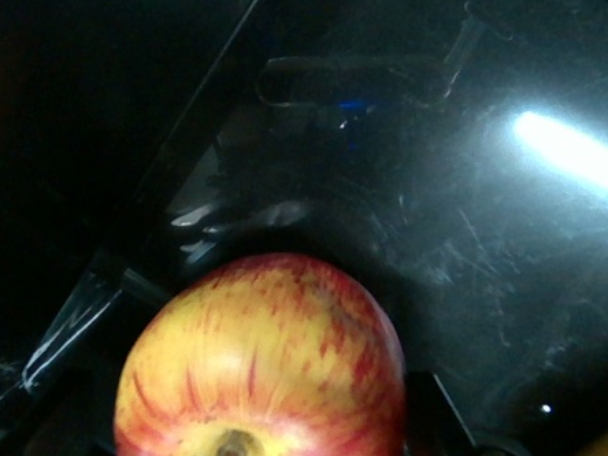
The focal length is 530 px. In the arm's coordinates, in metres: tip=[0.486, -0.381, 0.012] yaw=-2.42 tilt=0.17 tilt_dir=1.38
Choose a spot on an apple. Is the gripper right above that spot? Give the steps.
Apple: at (259, 404)
Going straight down, the gripper lands at: (250, 405)
Offset right in the picture: about 0.011 m
Offset up in the picture: about 0.026 m
Picture right, in the arm's axes = (cos(yaw), sin(yaw)) = (cos(-2.42), sin(-2.42)) = (-0.751, -0.661)
Picture up, in the arm's axes = (-sin(yaw), cos(yaw)) = (0.661, -0.751)
Move = offset right * picture right + offset up * picture up = 0.011 * (-0.751, -0.661) + 0.026 * (0.661, -0.751) = (0.009, -0.027) m
Goal = tip + move = (0.486, -0.381) + (0.009, -0.027) = (0.495, -0.408) m
Distance to move = sqrt(0.009^2 + (-0.027)^2) = 0.028 m
Lined up (within 0.02 m)? 0.028 >= 0.02, so no
